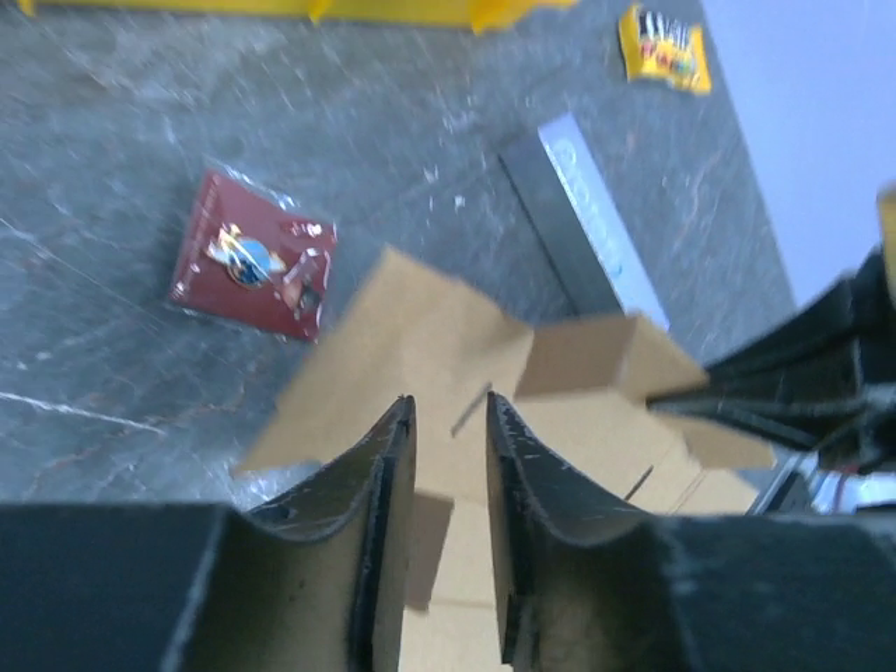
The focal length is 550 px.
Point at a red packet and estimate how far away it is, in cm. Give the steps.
Position in the image: (254, 262)
Edge pixels: (185, 235), (327, 274)
Apparent span = sqrt((327 - 185)^2 + (274 - 235)^2) = 147 px
True span: about 6.7 cm
Depth = focal length * true span / apparent span = 550 * 6.7 / 147 = 25.1 cm
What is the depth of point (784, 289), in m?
0.665
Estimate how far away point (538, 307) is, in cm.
37.3
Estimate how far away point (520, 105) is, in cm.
39.6
